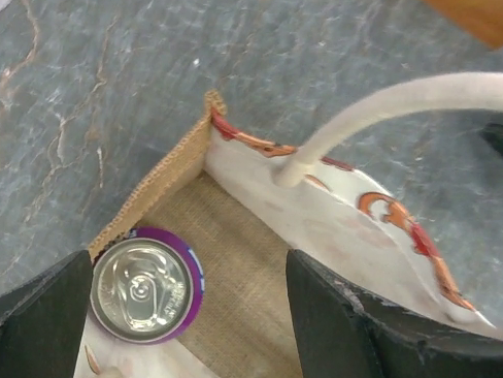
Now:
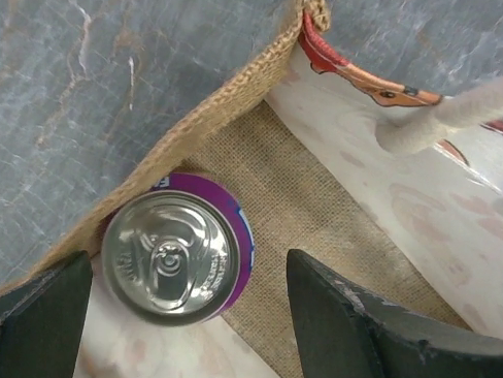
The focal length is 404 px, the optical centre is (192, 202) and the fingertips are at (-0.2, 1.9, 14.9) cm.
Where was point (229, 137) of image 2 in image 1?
[182, 202]
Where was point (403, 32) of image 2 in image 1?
[302, 113]
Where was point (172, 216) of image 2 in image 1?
[140, 257]
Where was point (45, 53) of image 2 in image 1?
[29, 149]
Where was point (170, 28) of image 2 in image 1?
[128, 123]
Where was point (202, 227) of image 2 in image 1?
[163, 263]
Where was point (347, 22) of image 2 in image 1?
[261, 109]
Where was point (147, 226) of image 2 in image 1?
[123, 266]
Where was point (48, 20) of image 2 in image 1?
[31, 124]
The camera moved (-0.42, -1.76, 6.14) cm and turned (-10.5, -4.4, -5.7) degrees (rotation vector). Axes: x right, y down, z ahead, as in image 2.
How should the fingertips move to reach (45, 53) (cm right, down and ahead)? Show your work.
Same point in image 1: (29, 149)
Lens distortion: small
Without the rotation = (29, 149) rotated by (10.5, 4.4, 5.7) degrees = (67, 59)
Parallax in x = 67 - 45 = 22 px
Pixels from centre = 67 - 192 = -125 px
Depth = (focal length * move right - pixels from centre * move ahead) / parallax = (404 * (-0.42) - (-125) * 6.14) / 22 = (-169.68 - (-767.5)) / 22 = 597.82 / 22 = 27.2 cm
Right of the camera = (x - centre x) * depth / focal length = (45 - 192) * 27.2 / 404 = -9.9 cm
Down from the camera = (y - centre y) * depth / focal length = (53 - 202) * 27.2 / 404 = -10.0 cm
Offset = (right, down, depth) - fingertips = (-9.9, -10.0, 27.2) - (-0.2, 1.9, 14.9) = (-9.7, -11.9, 12.3) cm
If I closed now, would that point be between the fingertips? no
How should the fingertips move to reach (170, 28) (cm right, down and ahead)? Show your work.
Same point in image 1: (128, 123)
Lens distortion: small
Without the rotation = (128, 123) rotated by (10.5, 4.4, 5.7) degrees = (169, 39)
Parallax in y = 39 - 28 = 11 px
Pixels from centre = 39 - 202 = -163 px
Depth = (focal length * move down - pixels from centre * move ahead) / parallax = (404 * (-1.76) - (-163) * 6.14) / 11 = (-711.04 - (-1000.82)) / 11 = 289.78 / 11 = 26.3 cm
Right of the camera = (x - centre x) * depth / focal length = (170 - 192) * 26.3 / 404 = -1.4 cm
Down from the camera = (y - centre y) * depth / focal length = (28 - 202) * 26.3 / 404 = -11.3 cm
Offset = (right, down, depth) - fingertips = (-1.4, -11.3, 26.3) - (-0.2, 1.9, 14.9) = (-1.2, -13.2, 11.4) cm
If I closed now, would that point be between the fingertips? no
